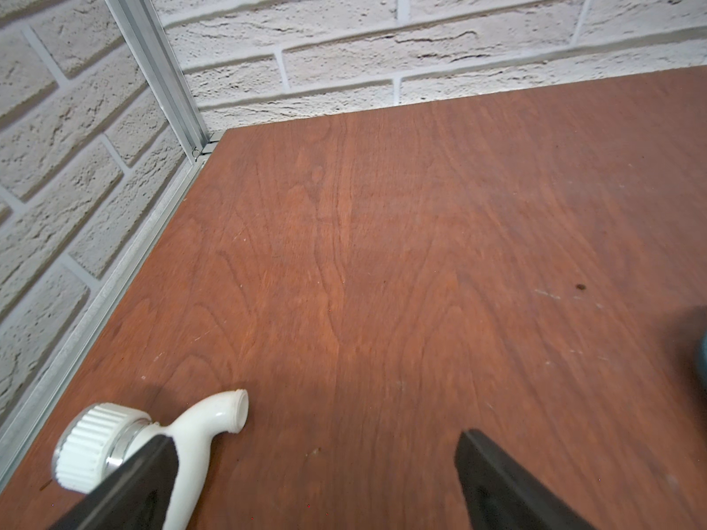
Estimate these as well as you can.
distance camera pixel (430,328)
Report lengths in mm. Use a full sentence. The distance from the camera to pixel (430,328) is 215 mm.
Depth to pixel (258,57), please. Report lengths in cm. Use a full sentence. From the lens, pixel (258,57) is about 39.6 cm away.
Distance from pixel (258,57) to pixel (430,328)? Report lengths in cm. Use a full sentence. The Euclidean distance from pixel (430,328) to pixel (258,57) measures 40.1 cm.
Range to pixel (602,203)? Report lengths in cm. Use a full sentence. The camera sees pixel (602,203) at a depth of 27.5 cm.
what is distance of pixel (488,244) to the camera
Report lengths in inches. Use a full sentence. Measured from the camera, pixel (488,244) is 10.1 in away.
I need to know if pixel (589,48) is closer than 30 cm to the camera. No
